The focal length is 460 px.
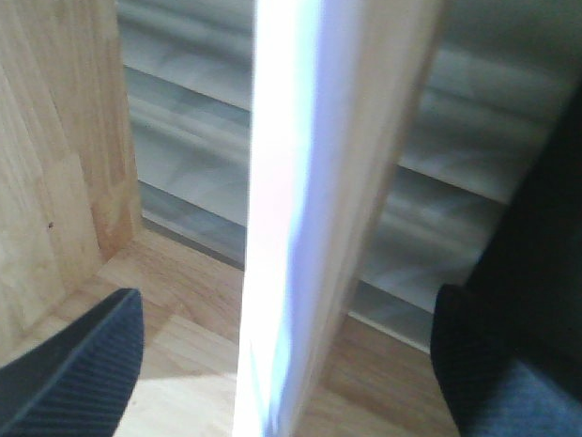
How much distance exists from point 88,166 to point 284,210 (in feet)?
1.799

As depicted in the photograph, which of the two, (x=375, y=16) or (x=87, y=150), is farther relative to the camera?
(x=87, y=150)

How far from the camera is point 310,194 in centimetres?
7.3

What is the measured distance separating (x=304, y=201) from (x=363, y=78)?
0.81 inches

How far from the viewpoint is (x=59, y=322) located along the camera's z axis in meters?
0.590

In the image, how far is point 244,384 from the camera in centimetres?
12.3

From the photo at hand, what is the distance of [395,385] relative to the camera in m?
0.569

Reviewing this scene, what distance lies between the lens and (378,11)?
0.063m

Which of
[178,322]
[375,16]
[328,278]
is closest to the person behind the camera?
[375,16]

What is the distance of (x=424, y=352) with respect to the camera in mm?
614

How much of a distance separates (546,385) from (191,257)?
0.653 m

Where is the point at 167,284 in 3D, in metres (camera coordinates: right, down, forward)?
(-0.172, 0.092, 0.652)

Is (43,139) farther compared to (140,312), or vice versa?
(43,139)

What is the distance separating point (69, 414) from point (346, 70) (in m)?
0.075

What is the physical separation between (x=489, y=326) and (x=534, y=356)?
1.2 cm

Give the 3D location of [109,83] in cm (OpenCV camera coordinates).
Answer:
(-18.5, -13.8, 47.4)

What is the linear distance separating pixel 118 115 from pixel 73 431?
0.503m

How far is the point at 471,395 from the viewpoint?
0.333ft

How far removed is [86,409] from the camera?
0.299 feet

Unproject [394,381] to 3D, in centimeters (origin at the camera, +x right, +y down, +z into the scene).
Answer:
(12.5, 19.6, 57.4)

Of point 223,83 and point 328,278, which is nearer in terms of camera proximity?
point 328,278

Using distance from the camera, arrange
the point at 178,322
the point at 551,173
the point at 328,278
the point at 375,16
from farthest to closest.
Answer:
1. the point at 178,322
2. the point at 551,173
3. the point at 328,278
4. the point at 375,16

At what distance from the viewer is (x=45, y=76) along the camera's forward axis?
1.261 ft
